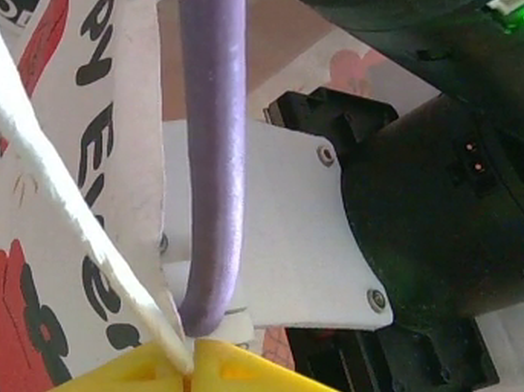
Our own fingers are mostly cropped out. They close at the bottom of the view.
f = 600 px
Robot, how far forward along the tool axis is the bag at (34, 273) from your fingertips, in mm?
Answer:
Still 55 mm.
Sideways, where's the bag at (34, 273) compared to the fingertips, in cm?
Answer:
3.9 cm to the left.
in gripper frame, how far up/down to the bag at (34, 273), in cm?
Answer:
Shift 2.3 cm down.
